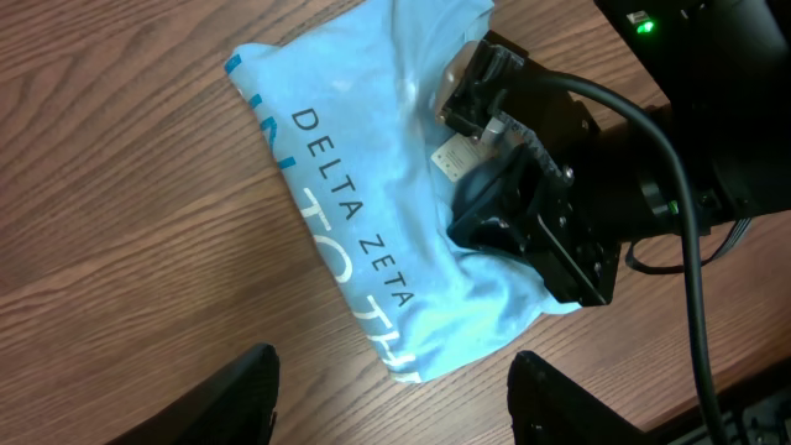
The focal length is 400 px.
Distance from the claw tips to the light blue T-shirt seen at 370,161 is estimated at 186 mm.
Relative to the jaws, the side-to-side position of the small white tag seen at 456,157 is 42 mm right.
The forward offset of the small white tag seen at 456,157 from the gripper's fingertips along the gripper's axis is 200 mm.
